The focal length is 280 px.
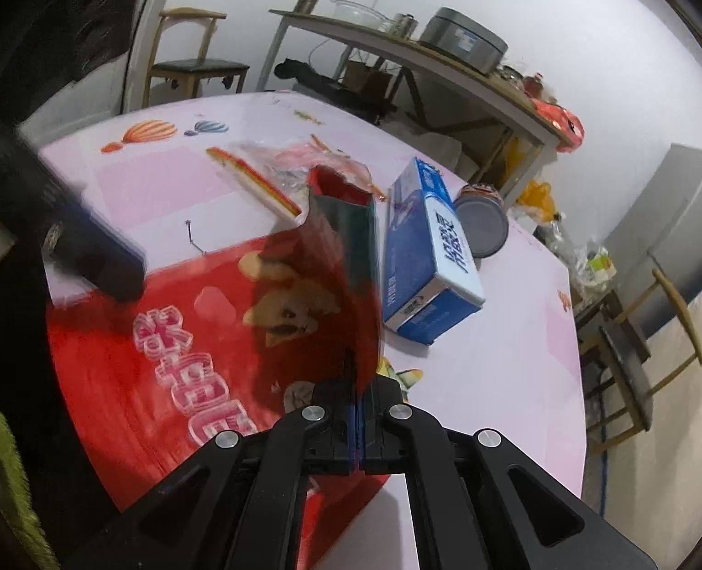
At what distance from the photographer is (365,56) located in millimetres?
1316

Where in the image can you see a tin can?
(481, 224)

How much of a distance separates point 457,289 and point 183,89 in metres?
1.238

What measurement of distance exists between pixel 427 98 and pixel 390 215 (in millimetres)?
1708

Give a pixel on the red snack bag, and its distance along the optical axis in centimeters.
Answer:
(178, 354), 10.4 centimeters

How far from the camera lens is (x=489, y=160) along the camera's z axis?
1.259m

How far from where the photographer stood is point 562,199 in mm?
1558

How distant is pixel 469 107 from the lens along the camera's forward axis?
1.334 m

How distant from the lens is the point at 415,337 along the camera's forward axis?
0.161m

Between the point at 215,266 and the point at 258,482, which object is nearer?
the point at 258,482

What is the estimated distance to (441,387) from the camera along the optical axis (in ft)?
0.488

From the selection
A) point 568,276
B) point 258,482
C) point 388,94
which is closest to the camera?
point 258,482

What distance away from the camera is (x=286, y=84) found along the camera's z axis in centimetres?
127.1

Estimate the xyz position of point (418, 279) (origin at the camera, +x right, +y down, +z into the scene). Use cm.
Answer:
(3.4, -0.3, 13.9)

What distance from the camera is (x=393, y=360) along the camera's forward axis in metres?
0.149

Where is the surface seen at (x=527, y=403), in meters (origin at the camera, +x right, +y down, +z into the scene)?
(0.132, 0.089, 0.166)

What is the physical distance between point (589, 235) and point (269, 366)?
7.723ft

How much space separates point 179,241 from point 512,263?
0.355 m

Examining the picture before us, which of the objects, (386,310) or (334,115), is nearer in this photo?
(386,310)

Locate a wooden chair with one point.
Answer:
[192,70]
